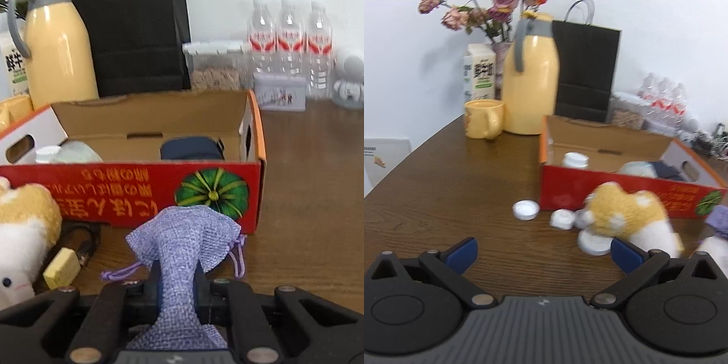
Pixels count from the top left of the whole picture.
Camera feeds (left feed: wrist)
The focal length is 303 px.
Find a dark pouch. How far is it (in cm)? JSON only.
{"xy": [192, 149], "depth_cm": 33.4}
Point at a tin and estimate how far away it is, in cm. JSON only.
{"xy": [281, 93], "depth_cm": 52.7}
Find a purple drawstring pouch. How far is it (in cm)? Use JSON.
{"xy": [185, 240], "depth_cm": 13.2}
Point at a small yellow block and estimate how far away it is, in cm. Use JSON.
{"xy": [62, 269], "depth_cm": 21.2}
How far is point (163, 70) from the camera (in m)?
0.580
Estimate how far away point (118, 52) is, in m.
0.586
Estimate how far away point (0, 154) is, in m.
0.348
